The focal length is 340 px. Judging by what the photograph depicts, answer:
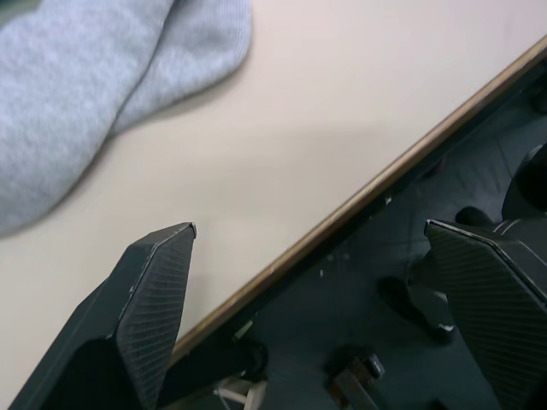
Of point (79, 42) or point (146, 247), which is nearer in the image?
point (146, 247)

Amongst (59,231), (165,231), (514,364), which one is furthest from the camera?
(59,231)

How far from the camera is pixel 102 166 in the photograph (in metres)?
0.133

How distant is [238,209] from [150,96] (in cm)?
6.2

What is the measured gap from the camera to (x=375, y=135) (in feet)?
0.425

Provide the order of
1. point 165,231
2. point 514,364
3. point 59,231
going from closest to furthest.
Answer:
point 514,364 → point 165,231 → point 59,231

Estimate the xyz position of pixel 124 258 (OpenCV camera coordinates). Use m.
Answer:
(-0.031, 0.011, 0.070)

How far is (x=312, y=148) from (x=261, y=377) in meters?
0.779

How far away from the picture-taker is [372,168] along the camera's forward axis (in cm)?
12.4

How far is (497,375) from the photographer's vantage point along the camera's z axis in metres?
0.070

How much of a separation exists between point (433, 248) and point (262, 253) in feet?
0.175

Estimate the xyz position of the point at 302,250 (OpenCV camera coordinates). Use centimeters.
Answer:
(1.0, 1.6, 11.6)

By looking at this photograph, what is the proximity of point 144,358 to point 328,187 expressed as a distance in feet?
0.269

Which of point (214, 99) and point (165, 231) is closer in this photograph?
point (165, 231)

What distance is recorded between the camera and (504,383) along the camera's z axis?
0.067m

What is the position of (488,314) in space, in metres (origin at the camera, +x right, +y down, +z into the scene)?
(0.046, 0.024, 0.072)

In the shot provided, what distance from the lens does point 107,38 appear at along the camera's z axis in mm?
148

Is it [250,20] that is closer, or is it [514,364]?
[514,364]

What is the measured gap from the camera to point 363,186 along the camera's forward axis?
121 millimetres

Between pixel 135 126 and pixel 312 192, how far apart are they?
0.077 meters

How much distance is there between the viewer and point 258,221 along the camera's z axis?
11.9 cm

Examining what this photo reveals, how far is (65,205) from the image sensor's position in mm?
130
